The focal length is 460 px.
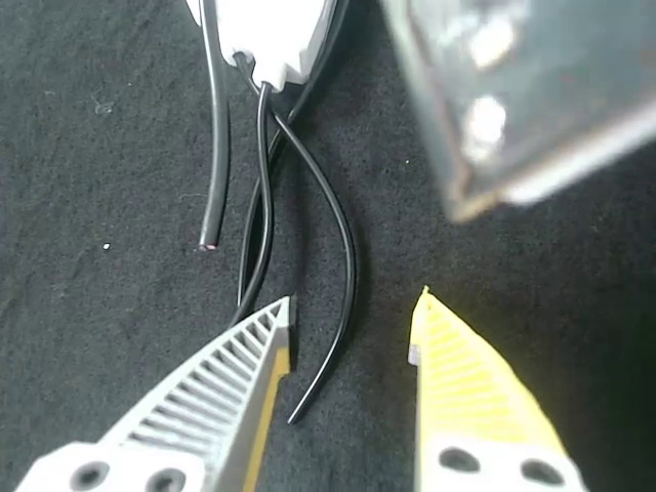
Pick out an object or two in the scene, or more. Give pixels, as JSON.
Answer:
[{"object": "black cords", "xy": [343, 236]}]

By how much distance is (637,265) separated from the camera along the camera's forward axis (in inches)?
4.90

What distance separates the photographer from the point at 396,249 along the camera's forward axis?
0.143 metres

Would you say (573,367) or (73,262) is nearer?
(573,367)

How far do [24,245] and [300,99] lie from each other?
0.403 feet

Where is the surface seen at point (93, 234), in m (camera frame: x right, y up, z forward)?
(-0.083, 0.002, 0.175)

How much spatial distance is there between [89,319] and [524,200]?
15.2 centimetres

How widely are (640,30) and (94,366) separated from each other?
0.668 ft

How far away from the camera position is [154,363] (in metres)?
0.160

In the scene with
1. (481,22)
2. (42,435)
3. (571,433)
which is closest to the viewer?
(571,433)

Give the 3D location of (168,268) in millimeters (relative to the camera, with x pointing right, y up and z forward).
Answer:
(-52, -10, 164)

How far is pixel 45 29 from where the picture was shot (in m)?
0.197

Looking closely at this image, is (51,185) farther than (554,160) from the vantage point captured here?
Yes

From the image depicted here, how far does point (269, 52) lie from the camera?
14.3cm

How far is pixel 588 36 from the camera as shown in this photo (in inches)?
5.37

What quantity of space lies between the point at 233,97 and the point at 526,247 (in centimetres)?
10.8

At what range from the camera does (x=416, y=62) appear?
0.150 metres

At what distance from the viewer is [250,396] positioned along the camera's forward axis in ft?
0.297
